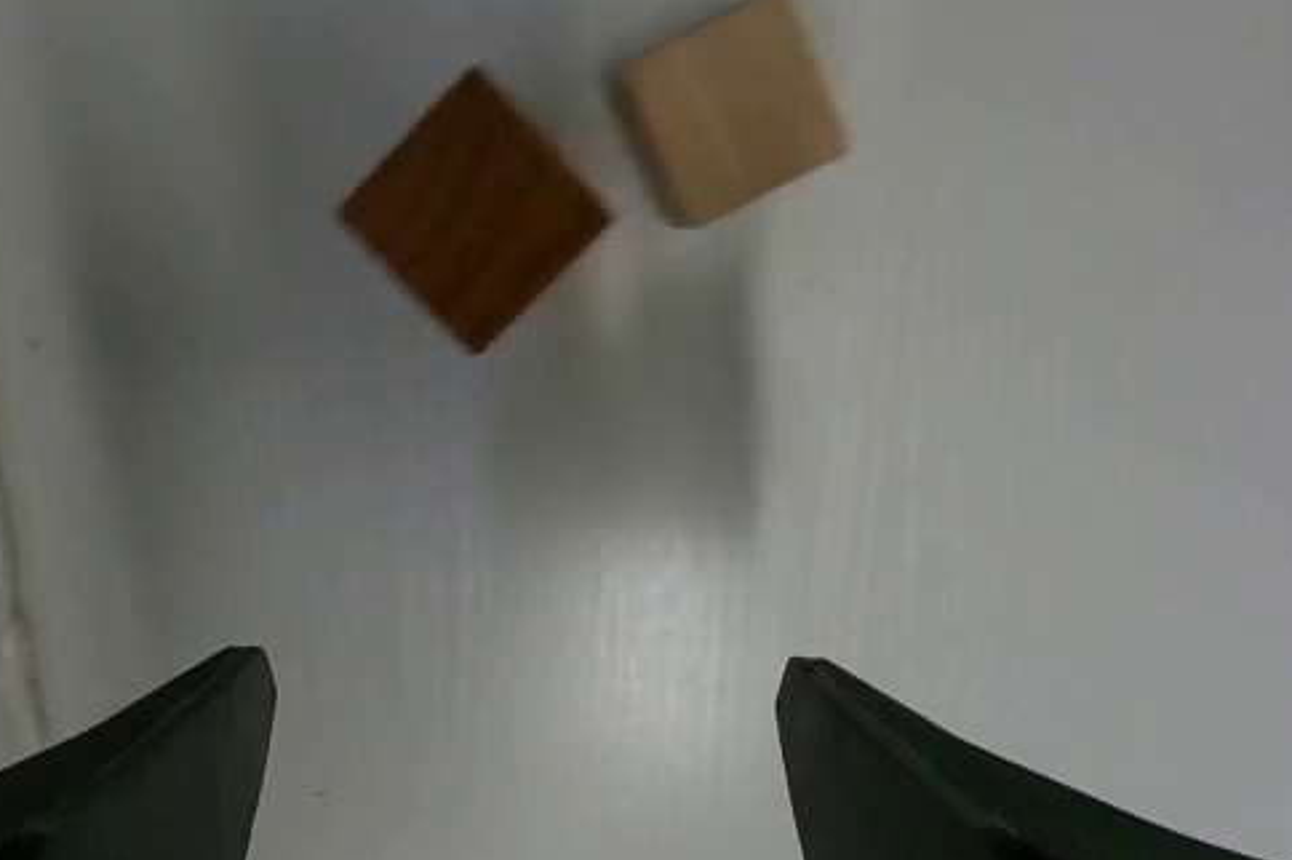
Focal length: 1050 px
### To keep a tool well away from the tan cube located at (732, 113), on which side of the reddish-brown block located at (476, 215) should it wait, right or left in the image?
1. right
2. left
2

### With only rightward moves allowed in the camera's view, which of the reddish-brown block located at (476, 215) or the tan cube located at (732, 113) should be moved to close the gap between them?
1. the tan cube
2. the reddish-brown block
2

